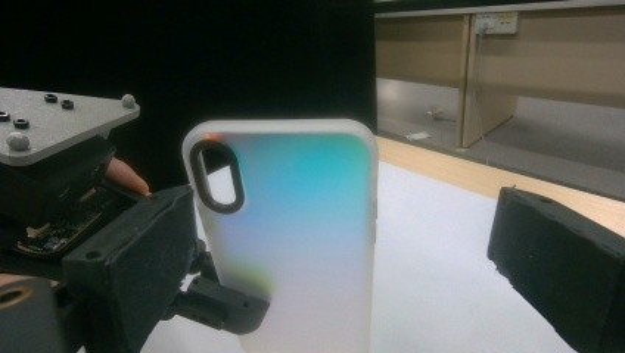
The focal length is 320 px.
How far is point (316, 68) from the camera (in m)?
1.446
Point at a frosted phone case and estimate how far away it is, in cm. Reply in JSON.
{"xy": [292, 236], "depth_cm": 13.3}
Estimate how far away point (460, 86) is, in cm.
158.7
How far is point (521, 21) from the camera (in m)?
1.281
